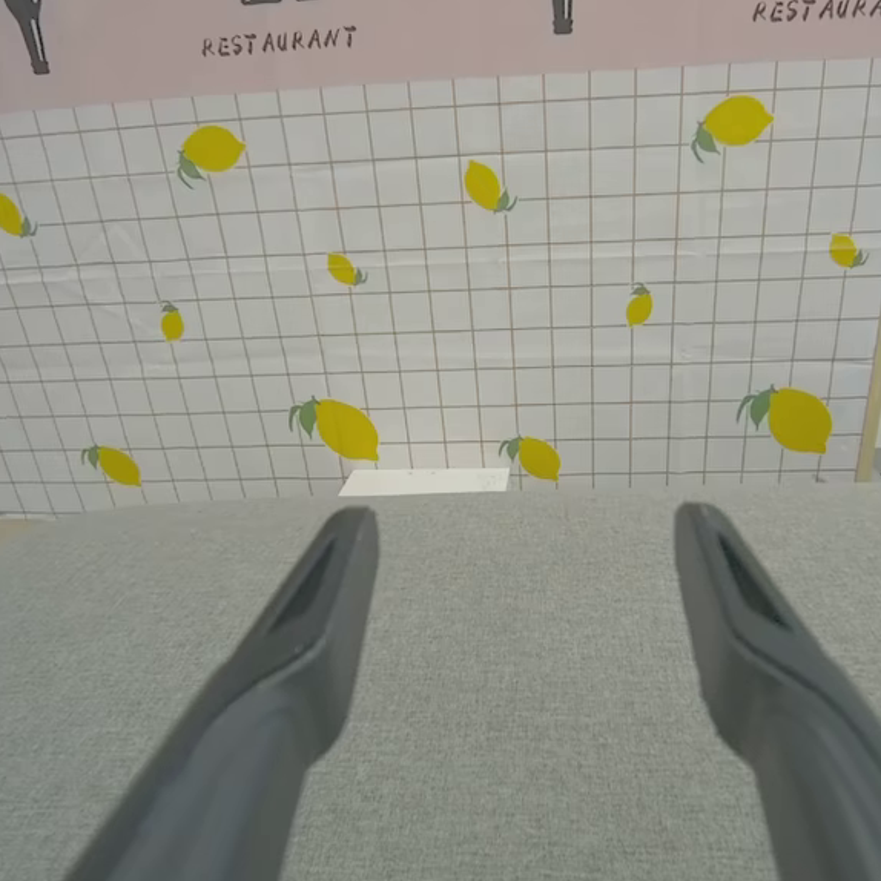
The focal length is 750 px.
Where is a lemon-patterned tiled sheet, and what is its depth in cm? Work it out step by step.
Pixel: (269, 290)
Edge pixels: (379, 85), (395, 467)
Size in the image = √((395 - 379)² + (467 - 85)²) = 382 px
Actual size ≈ 46.2 cm
Distance from the camera = focal length × actual size / size in the image = 750 × 46.2 / 382 = 90.7 cm
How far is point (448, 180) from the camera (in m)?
0.856
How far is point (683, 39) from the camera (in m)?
0.777
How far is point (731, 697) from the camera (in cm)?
8.9
